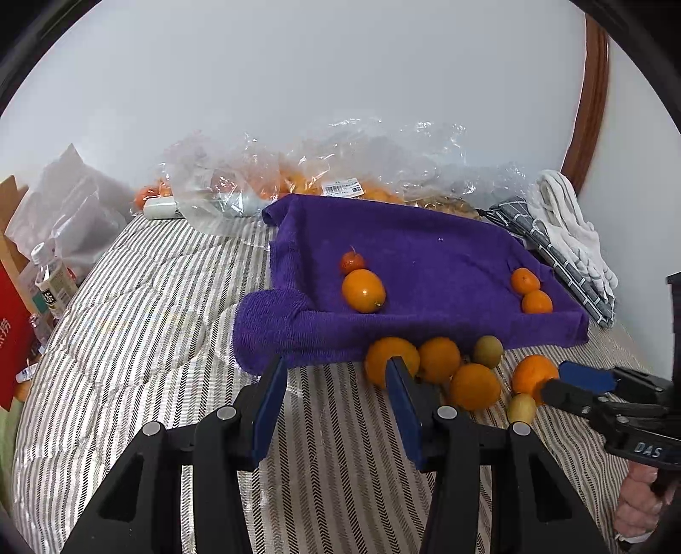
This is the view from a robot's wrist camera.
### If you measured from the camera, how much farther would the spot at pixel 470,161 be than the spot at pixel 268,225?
Depth-wise, the spot at pixel 470,161 exceeds the spot at pixel 268,225 by 5.1 inches.

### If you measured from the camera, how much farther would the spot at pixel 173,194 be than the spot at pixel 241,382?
Depth-wise, the spot at pixel 173,194 exceeds the spot at pixel 241,382 by 1.9 inches.

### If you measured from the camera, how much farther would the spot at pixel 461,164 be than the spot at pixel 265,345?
Depth-wise, the spot at pixel 461,164 exceeds the spot at pixel 265,345 by 9.0 inches.

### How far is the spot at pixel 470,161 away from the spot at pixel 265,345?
The Euclidean distance from the spot at pixel 470,161 to the spot at pixel 265,345 measures 20.5 inches.

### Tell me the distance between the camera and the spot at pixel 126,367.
Looking through the camera, the spot at pixel 126,367 is about 5.3 inches away.

